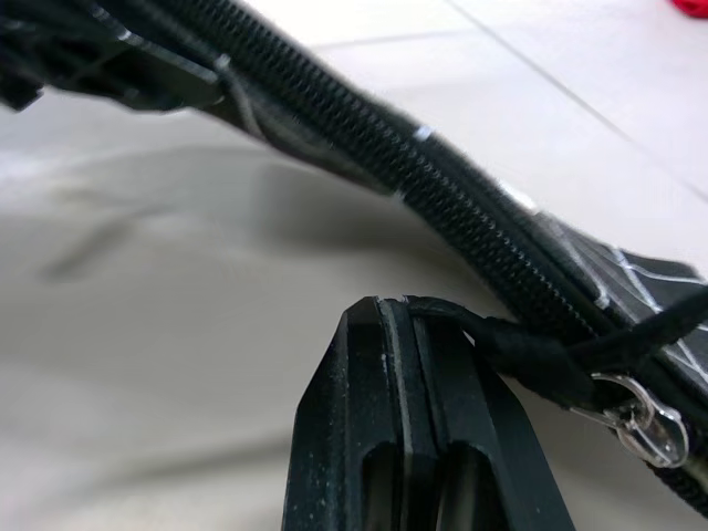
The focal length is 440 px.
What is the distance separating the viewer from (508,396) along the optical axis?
6.5 cm

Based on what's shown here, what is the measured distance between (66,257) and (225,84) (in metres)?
0.106

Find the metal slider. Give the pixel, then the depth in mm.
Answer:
(643, 426), 71 mm

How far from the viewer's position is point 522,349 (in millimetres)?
73

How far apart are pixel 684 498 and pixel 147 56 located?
13.3cm

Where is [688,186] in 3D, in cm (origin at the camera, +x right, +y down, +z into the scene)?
(16.2, -3.8, 20.5)

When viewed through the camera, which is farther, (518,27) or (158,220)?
(518,27)

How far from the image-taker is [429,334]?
7.3cm

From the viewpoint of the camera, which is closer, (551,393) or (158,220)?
(551,393)

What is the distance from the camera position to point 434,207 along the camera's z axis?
0.081 m

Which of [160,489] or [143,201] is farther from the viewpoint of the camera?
[143,201]

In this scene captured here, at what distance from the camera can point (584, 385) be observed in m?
0.071

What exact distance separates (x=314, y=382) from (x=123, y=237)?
130 mm

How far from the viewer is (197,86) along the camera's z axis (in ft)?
0.324

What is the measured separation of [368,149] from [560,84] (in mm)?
236

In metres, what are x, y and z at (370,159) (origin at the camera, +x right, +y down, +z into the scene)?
(0.004, -0.020, 0.084)

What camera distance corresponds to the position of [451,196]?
8.0 cm

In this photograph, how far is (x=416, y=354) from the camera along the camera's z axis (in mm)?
69
